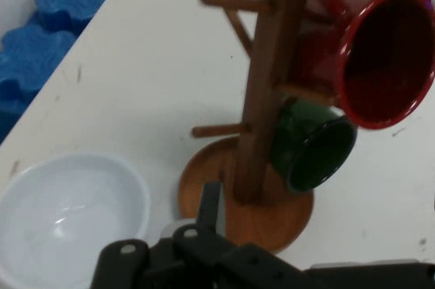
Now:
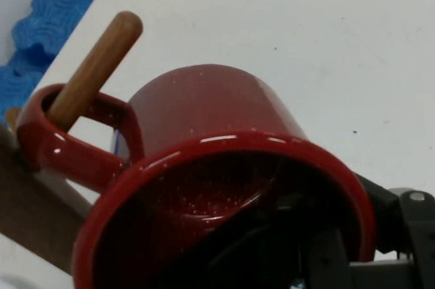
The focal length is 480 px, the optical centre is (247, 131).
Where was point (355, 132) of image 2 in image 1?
hidden
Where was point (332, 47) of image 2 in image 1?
hidden
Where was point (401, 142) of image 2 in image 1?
hidden
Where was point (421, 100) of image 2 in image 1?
hidden
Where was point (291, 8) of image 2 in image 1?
hidden
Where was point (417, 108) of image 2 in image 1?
hidden
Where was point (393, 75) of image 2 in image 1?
hidden
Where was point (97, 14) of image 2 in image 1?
out of view
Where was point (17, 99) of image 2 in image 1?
[50, 51]
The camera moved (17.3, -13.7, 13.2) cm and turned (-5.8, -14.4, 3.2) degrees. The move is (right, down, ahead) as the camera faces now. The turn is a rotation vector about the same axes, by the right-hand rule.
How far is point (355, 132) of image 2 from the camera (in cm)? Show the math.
In image 1: hidden, so can't triangulate
Depth ≈ 44.6 cm
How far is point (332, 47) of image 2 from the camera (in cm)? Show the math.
In image 1: hidden, so can't triangulate
Depth ≈ 50.2 cm
